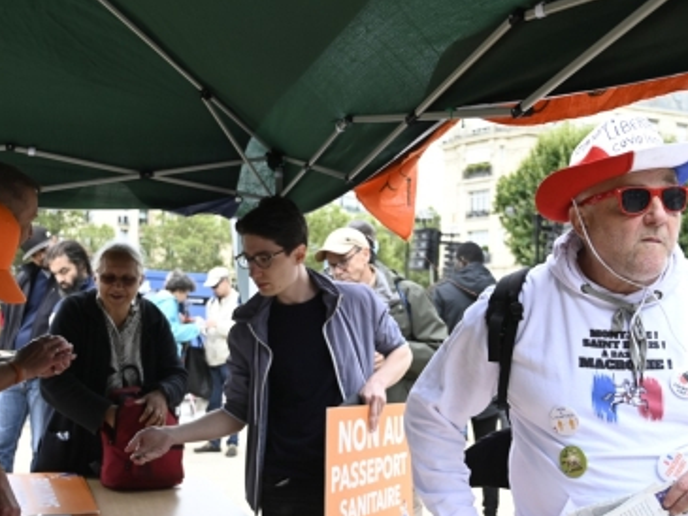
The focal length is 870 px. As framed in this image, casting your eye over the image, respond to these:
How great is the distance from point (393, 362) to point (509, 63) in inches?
57.0

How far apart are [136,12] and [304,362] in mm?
1335

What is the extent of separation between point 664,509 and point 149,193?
11.7 feet

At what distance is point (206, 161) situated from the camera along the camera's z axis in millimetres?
4343

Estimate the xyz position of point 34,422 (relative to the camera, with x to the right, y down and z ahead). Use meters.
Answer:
(-2.09, 1.11, 5.68)

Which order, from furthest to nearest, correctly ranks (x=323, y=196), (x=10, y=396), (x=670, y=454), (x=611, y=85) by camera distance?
(x=10, y=396) → (x=323, y=196) → (x=611, y=85) → (x=670, y=454)

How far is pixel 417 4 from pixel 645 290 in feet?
2.87

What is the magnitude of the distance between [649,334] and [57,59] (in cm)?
222

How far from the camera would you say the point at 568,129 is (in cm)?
3862

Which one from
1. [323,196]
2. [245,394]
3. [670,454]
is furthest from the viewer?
[323,196]

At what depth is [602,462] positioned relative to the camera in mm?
2009

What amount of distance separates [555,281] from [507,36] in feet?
2.02

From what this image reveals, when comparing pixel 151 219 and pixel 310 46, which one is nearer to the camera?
pixel 310 46

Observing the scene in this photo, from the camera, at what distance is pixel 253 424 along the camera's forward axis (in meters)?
3.12

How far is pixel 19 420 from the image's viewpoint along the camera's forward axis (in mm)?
5908

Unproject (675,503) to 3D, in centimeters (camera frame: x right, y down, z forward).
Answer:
(70, 52, 186)

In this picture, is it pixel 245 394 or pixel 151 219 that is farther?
pixel 151 219

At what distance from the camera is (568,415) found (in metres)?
2.05

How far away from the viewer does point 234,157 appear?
4306 millimetres

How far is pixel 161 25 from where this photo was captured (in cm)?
272

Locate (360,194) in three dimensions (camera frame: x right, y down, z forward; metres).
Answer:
(0.07, -0.27, 3.80)

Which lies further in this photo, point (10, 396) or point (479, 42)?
point (10, 396)

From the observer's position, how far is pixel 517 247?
33.5 metres
